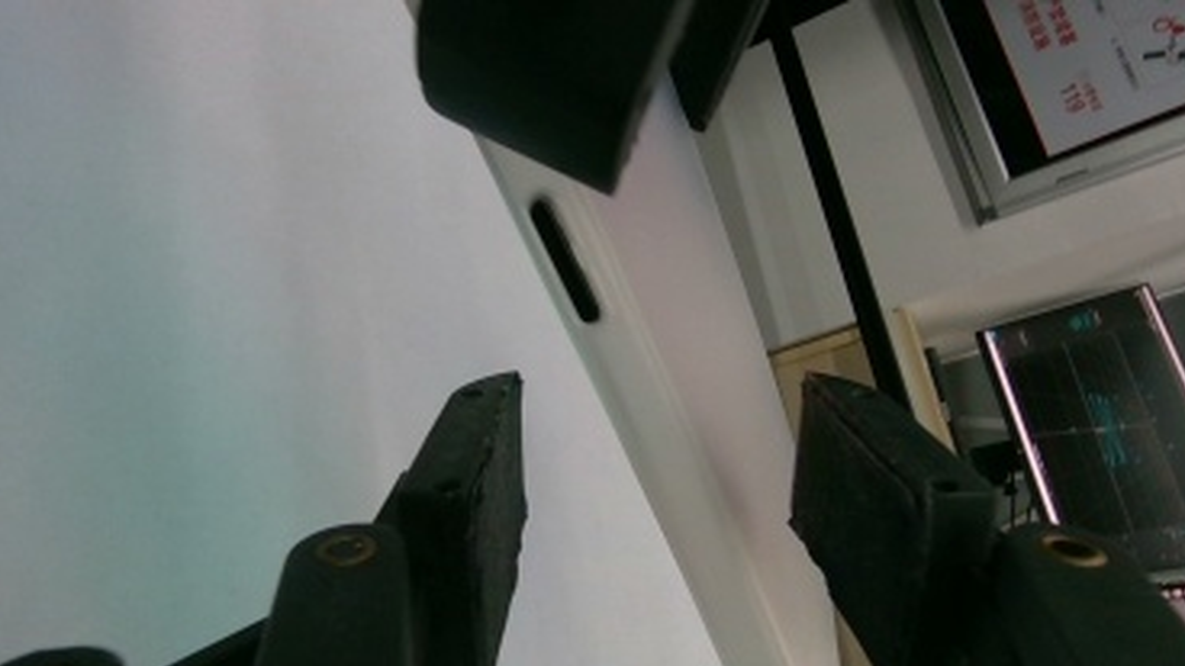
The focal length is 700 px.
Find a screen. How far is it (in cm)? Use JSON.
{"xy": [1109, 419], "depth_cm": 150.6}
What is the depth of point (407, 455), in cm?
22.9
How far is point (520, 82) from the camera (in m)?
0.065
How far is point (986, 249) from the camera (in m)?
1.298
